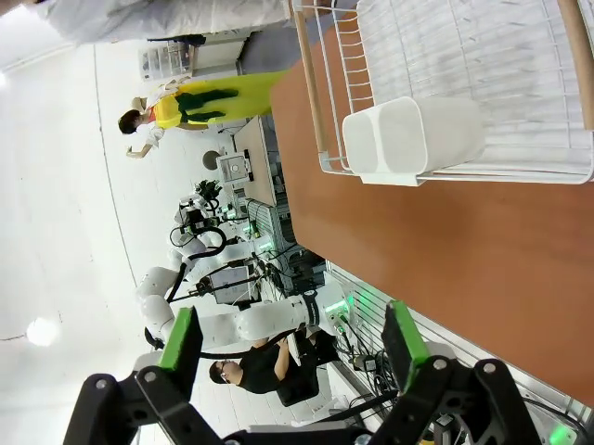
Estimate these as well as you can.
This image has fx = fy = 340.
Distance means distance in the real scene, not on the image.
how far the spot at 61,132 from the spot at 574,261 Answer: Roughly 250.0 inches
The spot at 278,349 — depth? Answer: Roughly 112.4 inches
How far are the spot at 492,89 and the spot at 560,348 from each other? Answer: Roughly 12.8 inches
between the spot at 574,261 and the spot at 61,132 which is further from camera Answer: The spot at 61,132
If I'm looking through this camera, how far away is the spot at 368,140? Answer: Roughly 14.6 inches
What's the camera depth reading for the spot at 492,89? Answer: Roughly 13.2 inches
